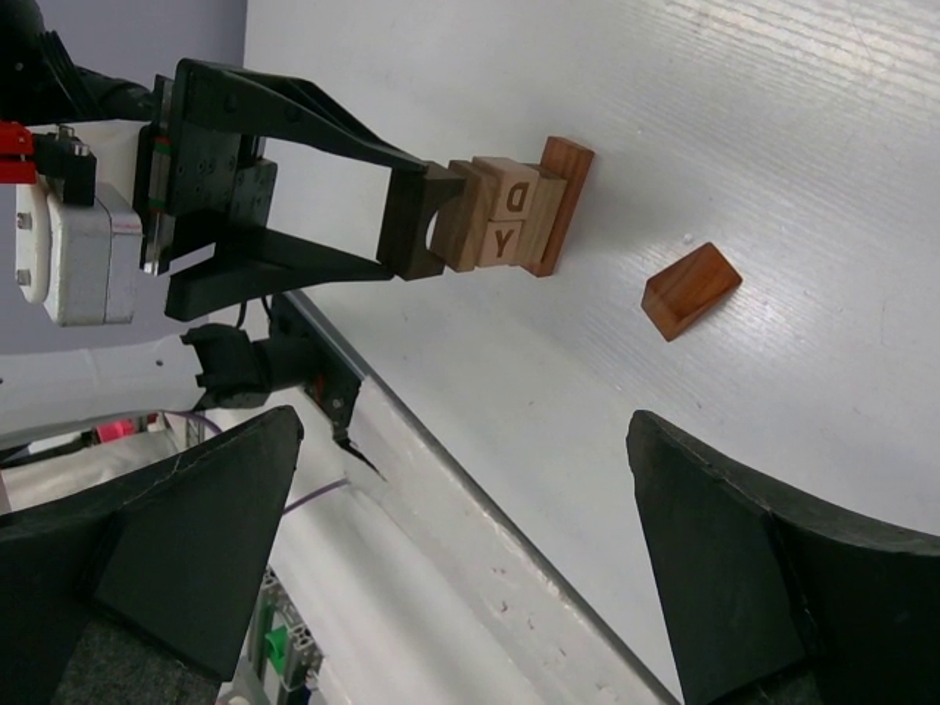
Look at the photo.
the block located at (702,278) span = 5.3 cm
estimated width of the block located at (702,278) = 3.1 cm
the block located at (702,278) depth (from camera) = 31.7 cm
